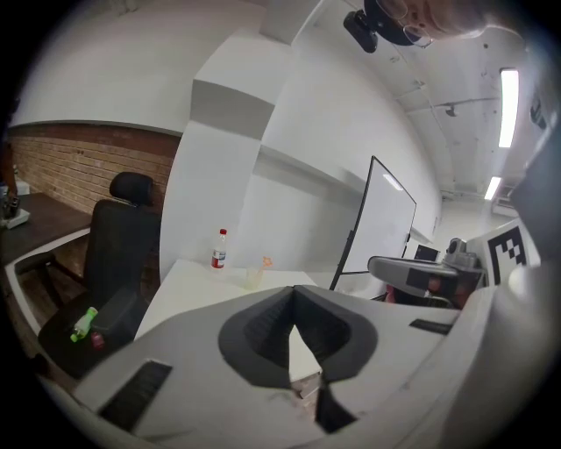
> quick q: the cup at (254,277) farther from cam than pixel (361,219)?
no
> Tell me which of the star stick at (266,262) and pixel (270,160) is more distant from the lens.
pixel (270,160)
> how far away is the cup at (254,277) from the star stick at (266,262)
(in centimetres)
about 12.0 centimetres
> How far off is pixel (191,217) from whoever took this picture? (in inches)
about 22.3 inches
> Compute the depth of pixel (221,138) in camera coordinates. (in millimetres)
about 537 millimetres
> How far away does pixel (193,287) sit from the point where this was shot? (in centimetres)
about 43.1 centimetres
